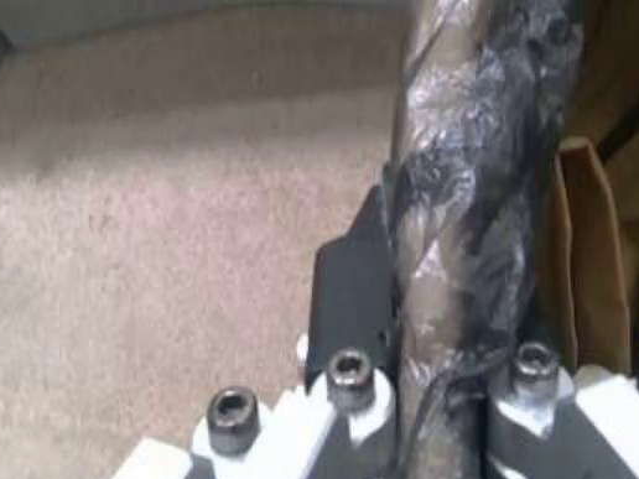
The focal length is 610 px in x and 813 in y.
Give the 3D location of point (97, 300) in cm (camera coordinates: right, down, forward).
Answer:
(-23.1, 4.7, 64.9)

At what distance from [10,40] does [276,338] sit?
0.54 m

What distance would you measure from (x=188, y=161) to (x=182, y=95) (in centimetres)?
8.0

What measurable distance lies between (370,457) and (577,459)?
1.25 inches

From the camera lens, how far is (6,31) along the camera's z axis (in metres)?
0.83

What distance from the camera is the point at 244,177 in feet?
2.21

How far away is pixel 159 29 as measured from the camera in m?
0.81

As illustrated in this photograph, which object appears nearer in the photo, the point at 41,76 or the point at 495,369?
the point at 495,369

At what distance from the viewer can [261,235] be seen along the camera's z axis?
2.096 feet

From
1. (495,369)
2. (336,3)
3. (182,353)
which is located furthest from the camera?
(336,3)

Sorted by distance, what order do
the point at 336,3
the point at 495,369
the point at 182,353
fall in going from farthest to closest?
the point at 336,3 > the point at 182,353 > the point at 495,369

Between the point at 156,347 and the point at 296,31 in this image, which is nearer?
the point at 156,347

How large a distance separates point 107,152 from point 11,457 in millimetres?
274

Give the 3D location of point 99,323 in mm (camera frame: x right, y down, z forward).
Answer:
(-224, 64, 637)

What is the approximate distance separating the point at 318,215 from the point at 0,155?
423mm

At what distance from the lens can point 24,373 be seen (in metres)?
0.63

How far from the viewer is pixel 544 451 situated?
0.09 m

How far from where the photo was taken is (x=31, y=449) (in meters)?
0.59

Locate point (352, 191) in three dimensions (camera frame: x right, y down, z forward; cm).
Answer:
(3.5, -3.9, 63.9)

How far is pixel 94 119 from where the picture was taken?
2.500 feet

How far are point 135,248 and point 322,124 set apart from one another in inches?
8.95

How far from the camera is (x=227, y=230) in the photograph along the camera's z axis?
65.1 cm

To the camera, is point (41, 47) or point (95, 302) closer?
point (95, 302)
